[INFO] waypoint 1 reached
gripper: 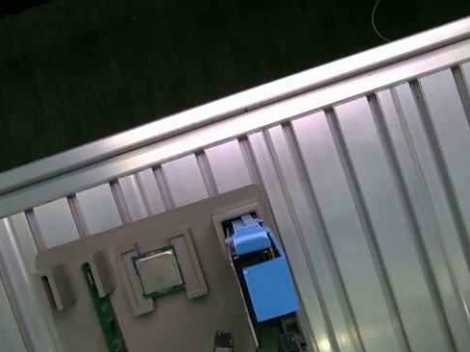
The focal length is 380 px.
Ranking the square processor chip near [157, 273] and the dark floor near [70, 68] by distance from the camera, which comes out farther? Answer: the dark floor
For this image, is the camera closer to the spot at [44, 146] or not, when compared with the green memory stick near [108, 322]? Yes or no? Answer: no
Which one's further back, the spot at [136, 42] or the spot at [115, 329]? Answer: the spot at [136, 42]
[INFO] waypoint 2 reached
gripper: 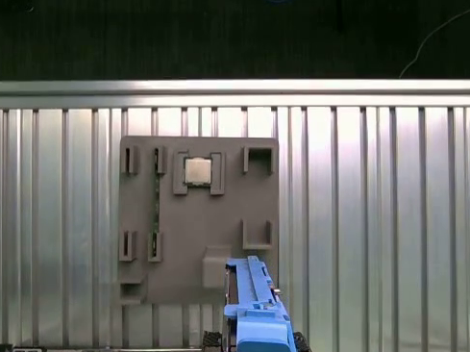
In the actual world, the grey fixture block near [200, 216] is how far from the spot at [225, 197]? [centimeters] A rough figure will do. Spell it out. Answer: four centimetres
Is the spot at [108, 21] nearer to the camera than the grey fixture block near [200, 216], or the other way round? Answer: the grey fixture block near [200, 216]
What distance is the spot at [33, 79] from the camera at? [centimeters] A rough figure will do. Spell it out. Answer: one hundred thirty-two centimetres
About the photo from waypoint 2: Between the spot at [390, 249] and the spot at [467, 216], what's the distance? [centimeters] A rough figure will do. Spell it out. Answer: eleven centimetres
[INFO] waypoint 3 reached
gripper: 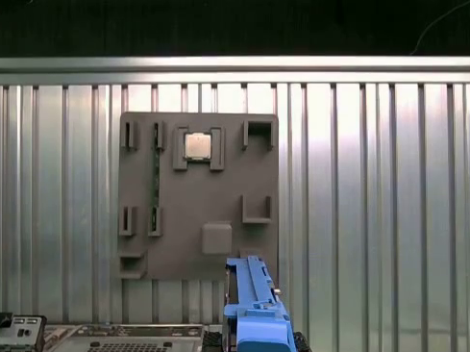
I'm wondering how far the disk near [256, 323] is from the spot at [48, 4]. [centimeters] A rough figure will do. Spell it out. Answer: one hundred fifty-two centimetres
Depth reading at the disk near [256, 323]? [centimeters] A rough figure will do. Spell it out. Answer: twelve centimetres
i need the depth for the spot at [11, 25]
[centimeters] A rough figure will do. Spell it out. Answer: one hundred thirty-two centimetres
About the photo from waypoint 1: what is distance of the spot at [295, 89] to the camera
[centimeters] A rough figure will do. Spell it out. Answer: thirty-three centimetres
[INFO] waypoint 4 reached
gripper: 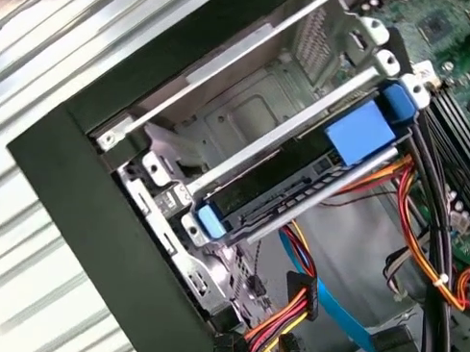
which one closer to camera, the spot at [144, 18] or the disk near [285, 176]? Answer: the disk near [285, 176]
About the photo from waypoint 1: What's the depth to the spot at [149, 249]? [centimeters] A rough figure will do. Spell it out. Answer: thirty-two centimetres
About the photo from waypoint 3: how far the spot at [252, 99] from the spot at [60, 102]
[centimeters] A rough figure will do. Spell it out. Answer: twenty-five centimetres
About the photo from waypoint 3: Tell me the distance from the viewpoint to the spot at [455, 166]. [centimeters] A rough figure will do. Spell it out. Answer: fifty-one centimetres
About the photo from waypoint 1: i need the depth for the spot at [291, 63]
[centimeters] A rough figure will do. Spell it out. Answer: one hundred fourteen centimetres
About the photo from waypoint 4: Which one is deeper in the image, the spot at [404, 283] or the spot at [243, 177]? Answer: the spot at [404, 283]
